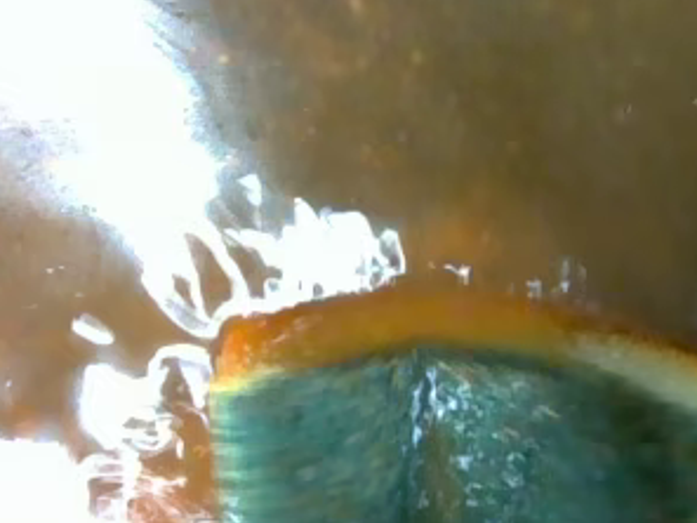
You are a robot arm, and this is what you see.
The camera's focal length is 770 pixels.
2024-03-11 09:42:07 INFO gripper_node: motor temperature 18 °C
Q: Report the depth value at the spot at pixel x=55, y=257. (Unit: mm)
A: 97 mm.
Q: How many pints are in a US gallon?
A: 8 pints
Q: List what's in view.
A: Green object with orange-yellow edge, shiny brown surface, white glare
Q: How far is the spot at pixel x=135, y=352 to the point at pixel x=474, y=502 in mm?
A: 45 mm.
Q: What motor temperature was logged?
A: 18 °C
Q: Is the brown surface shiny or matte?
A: Shiny
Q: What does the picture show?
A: A blurry close-up of a green object with an orange-yellow edge against a shiny brown surface with bright white glare.
